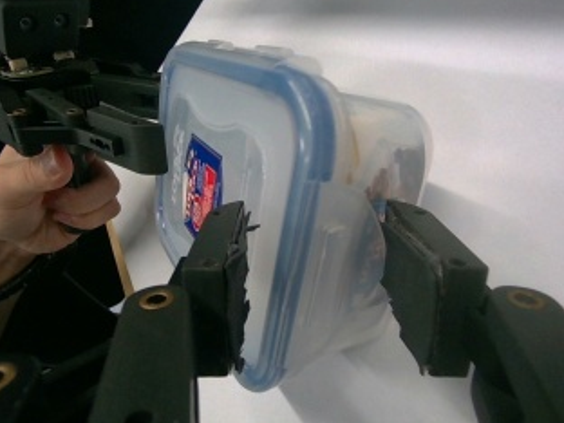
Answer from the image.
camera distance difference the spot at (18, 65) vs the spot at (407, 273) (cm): 13
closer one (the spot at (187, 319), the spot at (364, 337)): spot at (187, 319)
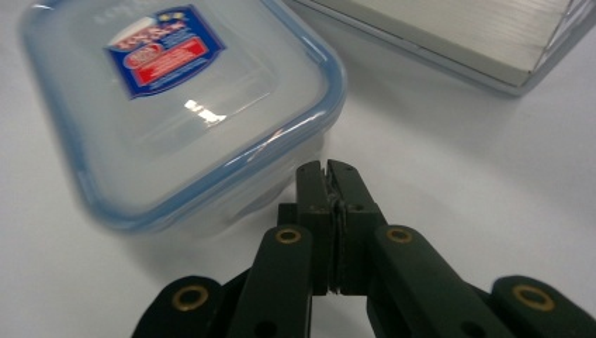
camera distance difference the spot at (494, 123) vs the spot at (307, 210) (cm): 7
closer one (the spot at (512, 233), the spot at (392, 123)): spot at (512, 233)
